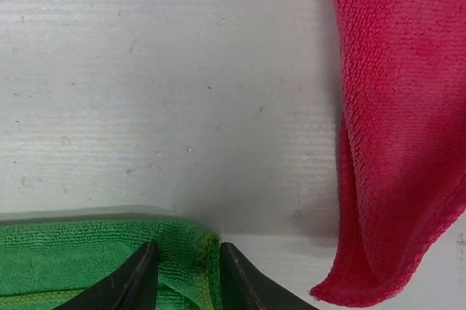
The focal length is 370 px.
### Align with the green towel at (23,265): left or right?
From what I can see, left.

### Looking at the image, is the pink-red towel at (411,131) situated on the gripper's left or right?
It's right for the pink-red towel at (411,131).

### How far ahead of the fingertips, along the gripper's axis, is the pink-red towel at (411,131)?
About 0.3 inches, forward only.

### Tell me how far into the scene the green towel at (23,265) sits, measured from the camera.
It's 7.0 inches away.

